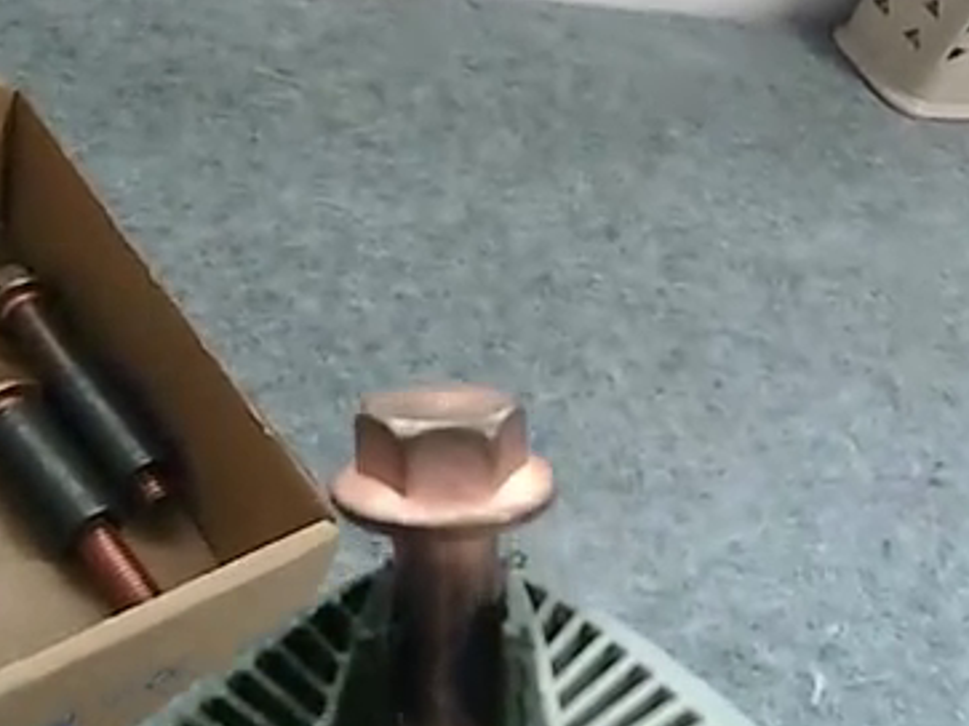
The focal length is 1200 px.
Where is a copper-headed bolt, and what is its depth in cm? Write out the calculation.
Position in the image: (4, 420)
Edge pixels: (26, 510), (90, 466)
Apparent span = √((90 - 26)² + (510 - 466)²) = 78 px
Actual span ≈ 1.6 cm
Distance from the camera = focal length · actual span / apparent span = 1200 · 1.6 / 78 = 24.6 cm
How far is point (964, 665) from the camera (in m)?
0.353
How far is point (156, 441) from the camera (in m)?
0.283
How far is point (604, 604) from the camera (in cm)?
32.1
